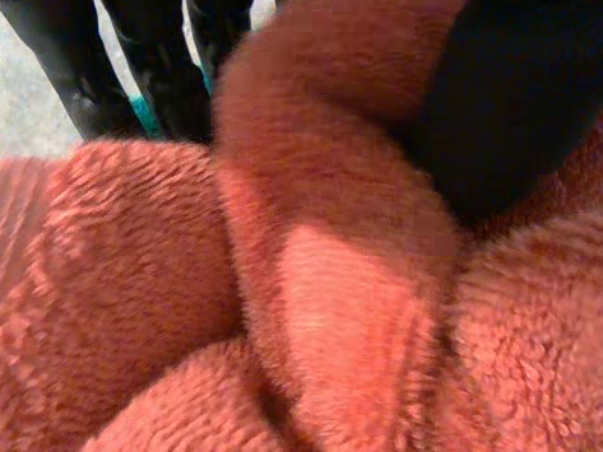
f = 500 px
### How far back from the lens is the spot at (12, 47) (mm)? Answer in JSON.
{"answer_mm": 448}

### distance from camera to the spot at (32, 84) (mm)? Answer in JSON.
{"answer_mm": 454}

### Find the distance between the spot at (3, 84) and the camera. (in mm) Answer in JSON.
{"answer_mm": 448}

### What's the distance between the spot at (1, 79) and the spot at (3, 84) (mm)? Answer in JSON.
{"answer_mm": 5}

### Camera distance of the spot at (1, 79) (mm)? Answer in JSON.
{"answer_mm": 447}

